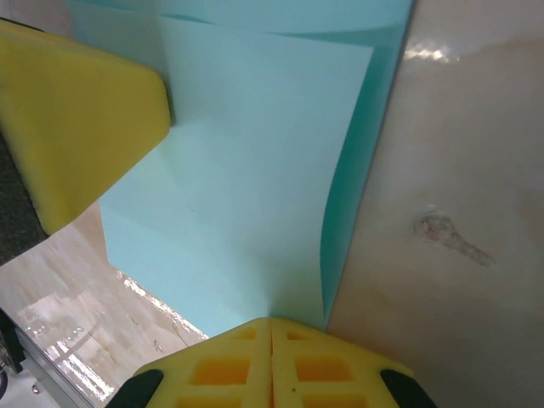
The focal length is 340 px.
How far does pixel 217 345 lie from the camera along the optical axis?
0.239ft

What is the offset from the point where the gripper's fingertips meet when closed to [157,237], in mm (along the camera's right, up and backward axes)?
(-38, 25, -17)

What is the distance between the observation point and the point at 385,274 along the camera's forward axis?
0.223 ft

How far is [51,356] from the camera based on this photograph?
0.834 ft

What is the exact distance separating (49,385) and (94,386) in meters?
0.12

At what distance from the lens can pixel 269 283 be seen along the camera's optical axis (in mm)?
88

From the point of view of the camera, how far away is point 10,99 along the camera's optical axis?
49 millimetres

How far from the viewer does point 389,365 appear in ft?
0.21

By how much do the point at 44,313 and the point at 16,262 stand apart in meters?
0.04

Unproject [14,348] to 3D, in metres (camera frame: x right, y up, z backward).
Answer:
(-0.240, -0.131, -0.309)

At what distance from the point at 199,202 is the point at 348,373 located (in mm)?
56

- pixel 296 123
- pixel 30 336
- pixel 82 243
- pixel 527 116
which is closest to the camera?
pixel 527 116

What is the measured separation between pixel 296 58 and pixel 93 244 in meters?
0.12

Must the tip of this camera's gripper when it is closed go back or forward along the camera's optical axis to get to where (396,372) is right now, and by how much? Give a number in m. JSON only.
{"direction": "back", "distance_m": 0.031}

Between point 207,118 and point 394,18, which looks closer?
point 394,18

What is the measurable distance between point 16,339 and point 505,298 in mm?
390

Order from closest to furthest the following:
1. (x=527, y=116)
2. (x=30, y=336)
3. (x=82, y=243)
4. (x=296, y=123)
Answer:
(x=527, y=116), (x=296, y=123), (x=82, y=243), (x=30, y=336)

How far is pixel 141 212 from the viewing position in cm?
11.0

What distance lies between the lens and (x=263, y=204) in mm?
79

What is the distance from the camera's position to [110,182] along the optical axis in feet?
0.22

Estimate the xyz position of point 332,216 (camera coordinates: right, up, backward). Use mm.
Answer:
(13, -2, -70)

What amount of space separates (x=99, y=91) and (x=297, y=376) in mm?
65

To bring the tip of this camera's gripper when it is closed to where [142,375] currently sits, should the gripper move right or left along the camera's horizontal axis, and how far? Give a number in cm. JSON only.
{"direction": "left", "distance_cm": 2.5}

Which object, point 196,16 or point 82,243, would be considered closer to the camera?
point 196,16

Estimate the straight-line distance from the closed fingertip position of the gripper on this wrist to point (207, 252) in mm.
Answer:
30

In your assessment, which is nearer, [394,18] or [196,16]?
[394,18]

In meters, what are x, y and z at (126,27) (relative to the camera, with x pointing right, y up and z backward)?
(-0.037, 0.046, -0.085)
